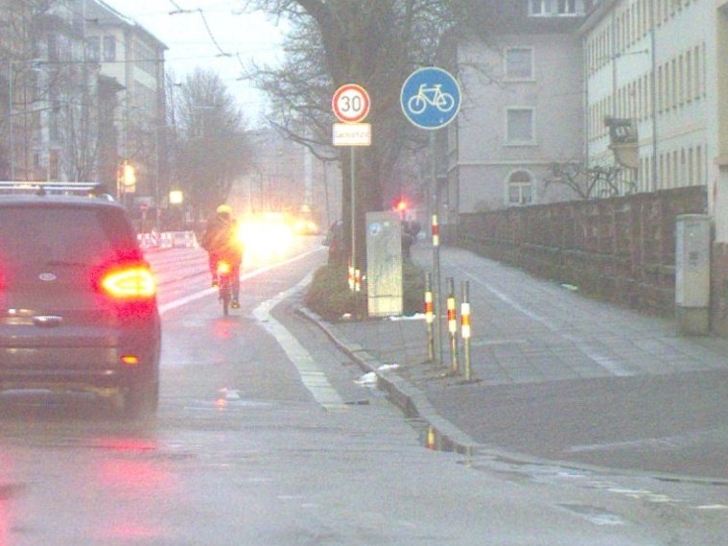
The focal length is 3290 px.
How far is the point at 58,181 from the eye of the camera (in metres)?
25.7

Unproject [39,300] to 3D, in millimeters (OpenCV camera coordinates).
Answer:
(-2373, 202, 24075)

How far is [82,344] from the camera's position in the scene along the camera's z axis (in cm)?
2428

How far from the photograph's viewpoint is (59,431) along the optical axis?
2429 cm

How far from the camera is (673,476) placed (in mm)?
20617

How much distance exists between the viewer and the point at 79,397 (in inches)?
962

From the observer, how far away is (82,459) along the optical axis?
69.0 ft

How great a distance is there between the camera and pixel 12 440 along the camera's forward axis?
24.0 metres

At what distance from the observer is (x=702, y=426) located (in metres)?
23.4

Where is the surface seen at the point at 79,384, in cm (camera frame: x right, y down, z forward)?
(-210, 82, 2433)

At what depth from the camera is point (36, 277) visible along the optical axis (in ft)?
80.0
